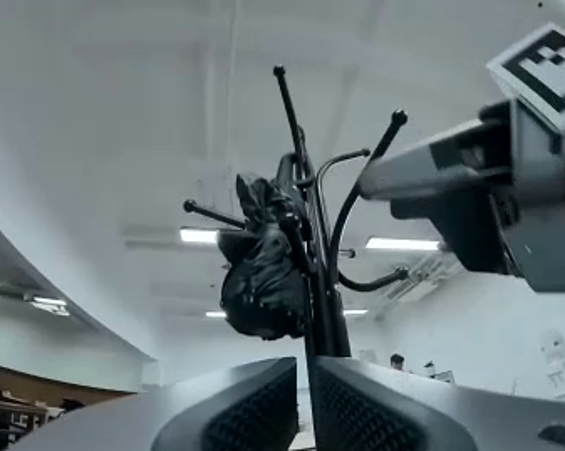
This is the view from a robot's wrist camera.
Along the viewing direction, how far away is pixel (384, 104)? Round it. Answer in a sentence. The camera sees pixel (384, 104) at a depth of 260cm.
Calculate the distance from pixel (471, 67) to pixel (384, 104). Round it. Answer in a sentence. The Euclidean distance from pixel (471, 67) to pixel (384, 104) measures 114cm.
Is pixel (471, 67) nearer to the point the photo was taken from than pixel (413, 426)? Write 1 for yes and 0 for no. 0
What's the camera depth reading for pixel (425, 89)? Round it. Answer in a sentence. The depth of pixel (425, 89) is 243cm.
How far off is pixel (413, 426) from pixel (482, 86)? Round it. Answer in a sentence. The segment joining pixel (482, 86) and pixel (413, 426) has a length of 371cm.
